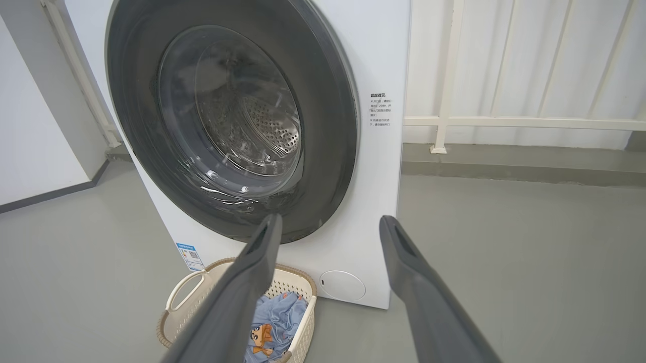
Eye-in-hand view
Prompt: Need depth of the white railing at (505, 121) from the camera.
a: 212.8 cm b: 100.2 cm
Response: b

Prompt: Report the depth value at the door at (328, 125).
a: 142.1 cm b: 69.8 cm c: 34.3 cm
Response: c

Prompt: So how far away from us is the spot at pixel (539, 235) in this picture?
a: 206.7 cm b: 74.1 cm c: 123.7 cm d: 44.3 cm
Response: b

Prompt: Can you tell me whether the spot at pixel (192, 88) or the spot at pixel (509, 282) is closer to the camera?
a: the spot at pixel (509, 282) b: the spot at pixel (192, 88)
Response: b

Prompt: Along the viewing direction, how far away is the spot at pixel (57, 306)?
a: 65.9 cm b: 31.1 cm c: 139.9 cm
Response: a

